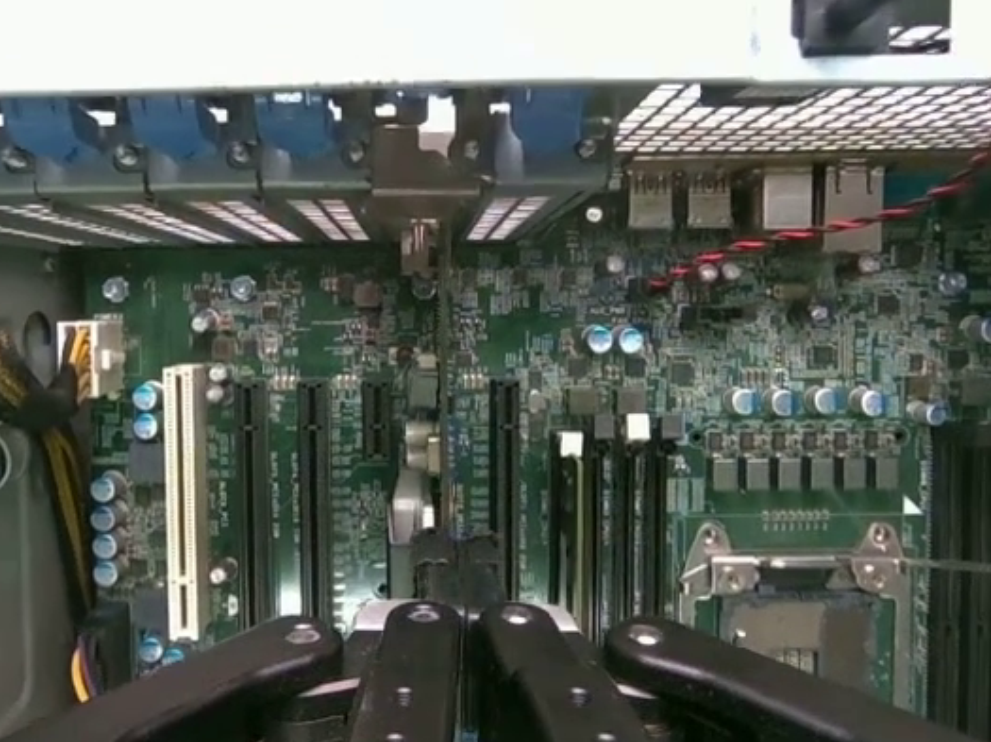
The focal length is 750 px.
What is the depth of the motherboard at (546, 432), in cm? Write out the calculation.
Actual size ≈ 27.5 cm
Endpoints: (95, 409), (934, 452)
Apparent size = √((934 − 95)² + (452 − 409)²) = 840 px
Distance = focal length × actual size ÷ apparent size = 750 × 27.5 ÷ 840 = 24.6 cm
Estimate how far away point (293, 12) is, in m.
0.09
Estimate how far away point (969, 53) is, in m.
0.09
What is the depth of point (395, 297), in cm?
24.1
